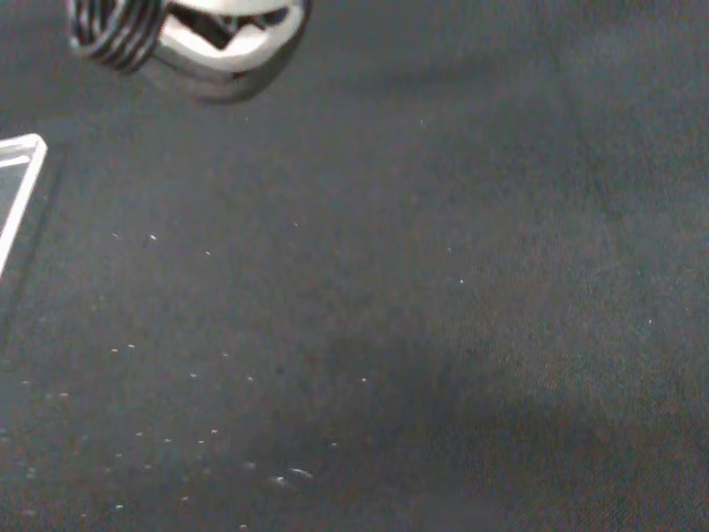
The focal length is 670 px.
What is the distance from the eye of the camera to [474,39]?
0.912 feet

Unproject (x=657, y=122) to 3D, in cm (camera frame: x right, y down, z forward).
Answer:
(10.1, -4.9, 23.0)

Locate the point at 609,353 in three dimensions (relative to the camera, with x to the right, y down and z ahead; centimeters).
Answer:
(6.8, 2.3, 18.4)

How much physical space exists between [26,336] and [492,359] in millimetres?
158

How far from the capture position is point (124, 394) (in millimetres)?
211

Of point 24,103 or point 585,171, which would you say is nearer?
point 585,171

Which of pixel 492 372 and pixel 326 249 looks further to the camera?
pixel 326 249

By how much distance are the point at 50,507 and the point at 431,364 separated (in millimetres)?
115

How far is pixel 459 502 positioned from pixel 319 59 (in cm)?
19.9

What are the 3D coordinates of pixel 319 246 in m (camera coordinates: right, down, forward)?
(-0.013, -0.007, 0.230)

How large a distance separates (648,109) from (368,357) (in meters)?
0.131

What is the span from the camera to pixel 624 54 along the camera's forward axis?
0.831ft

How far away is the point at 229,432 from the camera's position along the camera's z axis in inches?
7.66

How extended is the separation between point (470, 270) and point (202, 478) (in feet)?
0.325

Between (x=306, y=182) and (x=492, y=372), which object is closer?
(x=492, y=372)

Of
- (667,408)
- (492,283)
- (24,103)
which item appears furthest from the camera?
(24,103)

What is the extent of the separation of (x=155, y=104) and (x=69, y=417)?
14.8 cm

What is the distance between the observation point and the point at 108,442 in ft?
0.662

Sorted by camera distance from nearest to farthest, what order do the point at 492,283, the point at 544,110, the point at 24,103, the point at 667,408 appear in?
the point at 667,408, the point at 492,283, the point at 544,110, the point at 24,103

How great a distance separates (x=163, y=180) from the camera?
26.9 centimetres

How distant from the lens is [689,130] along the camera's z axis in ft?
0.738

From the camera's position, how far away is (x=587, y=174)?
0.223 meters

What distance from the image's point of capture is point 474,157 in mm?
239
